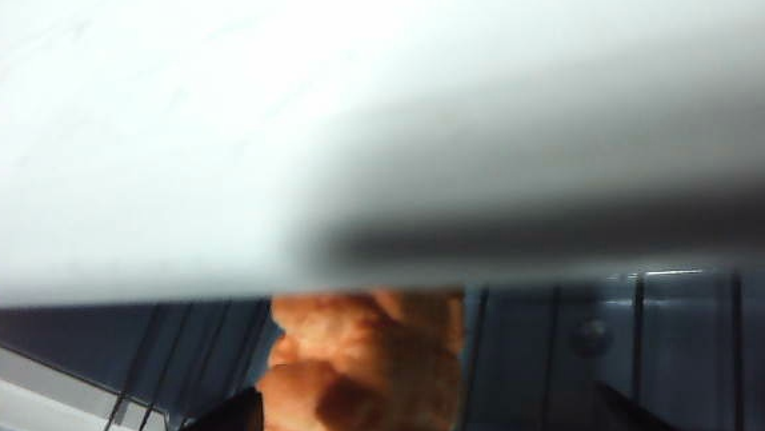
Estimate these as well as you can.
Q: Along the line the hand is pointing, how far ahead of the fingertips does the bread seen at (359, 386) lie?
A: Estimated 1.0 centimeters.
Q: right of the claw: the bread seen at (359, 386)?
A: No.
